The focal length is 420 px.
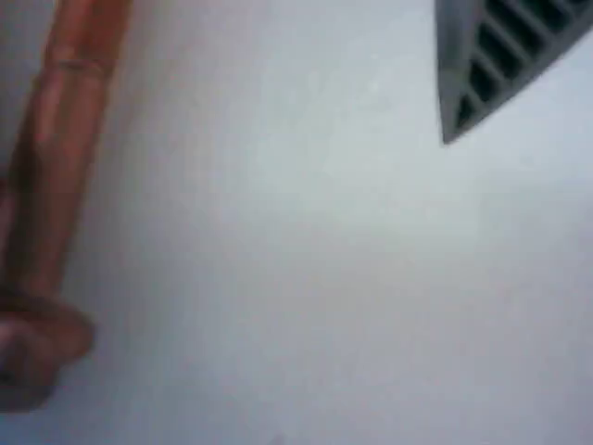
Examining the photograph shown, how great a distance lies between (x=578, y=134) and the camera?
13.8 centimetres

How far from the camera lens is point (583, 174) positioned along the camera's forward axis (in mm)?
143

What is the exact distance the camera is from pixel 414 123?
0.450 ft

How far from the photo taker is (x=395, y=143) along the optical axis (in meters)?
0.139

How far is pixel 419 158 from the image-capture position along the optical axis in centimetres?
14.1

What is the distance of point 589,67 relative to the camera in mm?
130

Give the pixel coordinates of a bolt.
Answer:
(56,185)
